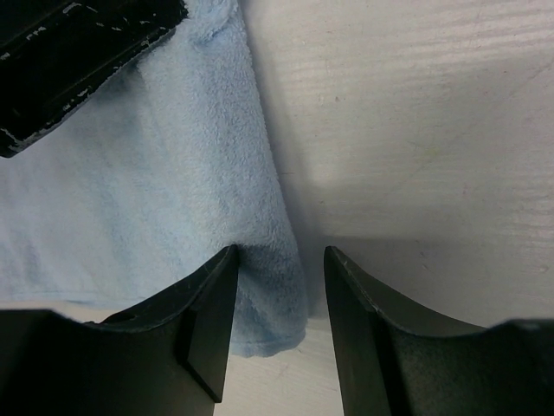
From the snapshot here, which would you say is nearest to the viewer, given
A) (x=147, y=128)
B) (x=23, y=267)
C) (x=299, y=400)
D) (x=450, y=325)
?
(x=450, y=325)

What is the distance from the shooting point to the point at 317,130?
13.9cm

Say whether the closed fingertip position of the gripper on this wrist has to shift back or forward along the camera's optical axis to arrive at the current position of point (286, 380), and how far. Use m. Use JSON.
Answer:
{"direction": "forward", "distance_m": 0.042}

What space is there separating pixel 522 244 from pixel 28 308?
0.41 m

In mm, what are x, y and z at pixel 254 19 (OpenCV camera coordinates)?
(-12, -79, 137)

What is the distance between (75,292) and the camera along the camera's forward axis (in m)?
0.28

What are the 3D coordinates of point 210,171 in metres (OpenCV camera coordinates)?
(-0.031, -0.018, 0.142)

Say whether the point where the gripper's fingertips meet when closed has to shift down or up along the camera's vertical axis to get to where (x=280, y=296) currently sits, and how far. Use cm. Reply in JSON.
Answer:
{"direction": "down", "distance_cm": 1.9}

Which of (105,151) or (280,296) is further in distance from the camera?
(105,151)

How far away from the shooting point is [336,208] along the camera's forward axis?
0.475 feet

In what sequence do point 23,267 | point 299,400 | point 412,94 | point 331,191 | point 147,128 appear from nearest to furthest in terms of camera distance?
point 412,94, point 331,191, point 147,128, point 299,400, point 23,267

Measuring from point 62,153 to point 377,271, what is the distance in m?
0.21

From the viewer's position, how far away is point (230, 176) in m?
0.14

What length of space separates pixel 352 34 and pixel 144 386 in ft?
0.41

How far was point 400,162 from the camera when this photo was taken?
127mm

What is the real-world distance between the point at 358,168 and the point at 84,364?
0.374ft

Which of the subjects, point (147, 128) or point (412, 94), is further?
point (147, 128)

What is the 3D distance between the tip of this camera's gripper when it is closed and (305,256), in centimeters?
1.5

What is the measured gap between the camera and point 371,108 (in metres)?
0.13

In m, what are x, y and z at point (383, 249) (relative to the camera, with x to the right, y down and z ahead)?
(0.041, 0.015, 0.140)

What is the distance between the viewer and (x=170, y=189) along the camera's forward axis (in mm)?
176

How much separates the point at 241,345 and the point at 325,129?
0.352 feet

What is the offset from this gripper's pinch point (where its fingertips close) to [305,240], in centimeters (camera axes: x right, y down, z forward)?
(1.1, -0.5, 0.8)

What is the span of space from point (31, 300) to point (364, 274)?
35.7cm

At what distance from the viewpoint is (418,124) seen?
12.0 centimetres

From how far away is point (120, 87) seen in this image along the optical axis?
0.550 feet
